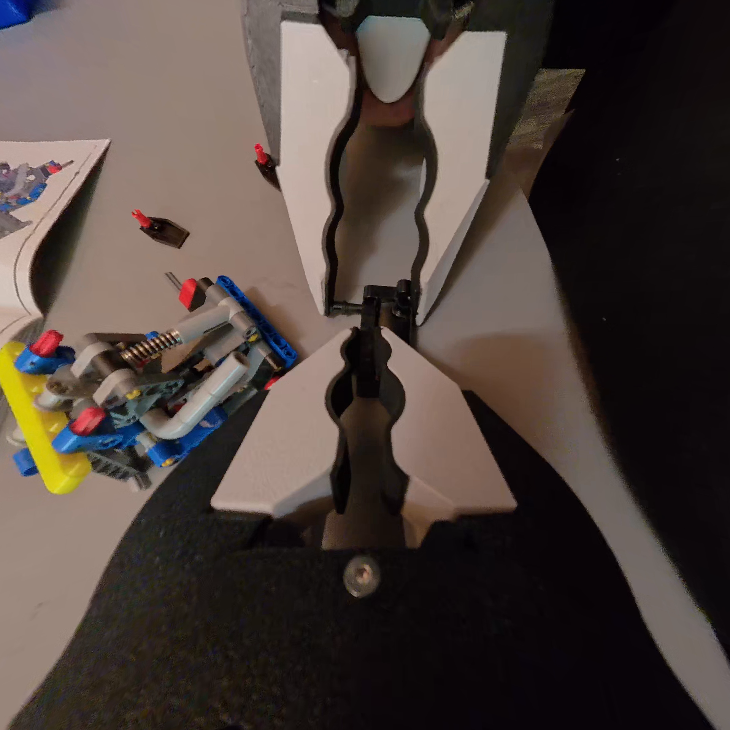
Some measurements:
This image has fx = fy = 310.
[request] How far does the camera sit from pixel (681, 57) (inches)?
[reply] 4.2 inches
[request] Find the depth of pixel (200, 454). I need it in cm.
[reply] 7.5 centimetres
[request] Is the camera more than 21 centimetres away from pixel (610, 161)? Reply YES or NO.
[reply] NO
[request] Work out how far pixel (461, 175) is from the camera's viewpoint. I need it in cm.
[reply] 11.6 centimetres
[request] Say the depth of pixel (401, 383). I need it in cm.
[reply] 9.9 centimetres
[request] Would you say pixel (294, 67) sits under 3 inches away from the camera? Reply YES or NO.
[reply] NO
